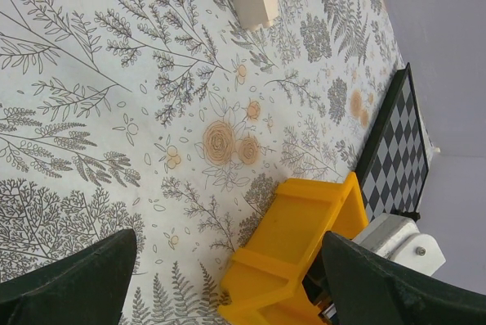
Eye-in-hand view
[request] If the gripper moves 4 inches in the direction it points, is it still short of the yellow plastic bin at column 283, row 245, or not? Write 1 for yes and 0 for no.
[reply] 0
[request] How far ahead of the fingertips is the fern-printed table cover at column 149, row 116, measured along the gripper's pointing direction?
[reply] 4.4 inches
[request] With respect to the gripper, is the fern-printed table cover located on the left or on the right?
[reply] left
